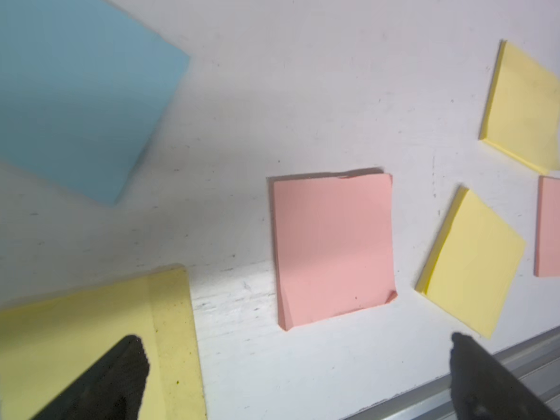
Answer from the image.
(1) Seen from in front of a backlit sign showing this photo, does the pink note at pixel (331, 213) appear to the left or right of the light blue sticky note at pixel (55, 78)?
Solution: Right.
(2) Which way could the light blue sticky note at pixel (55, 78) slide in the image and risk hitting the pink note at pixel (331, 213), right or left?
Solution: Right.
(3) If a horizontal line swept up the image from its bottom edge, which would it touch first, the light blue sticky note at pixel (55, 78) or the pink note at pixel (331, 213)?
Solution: The pink note.
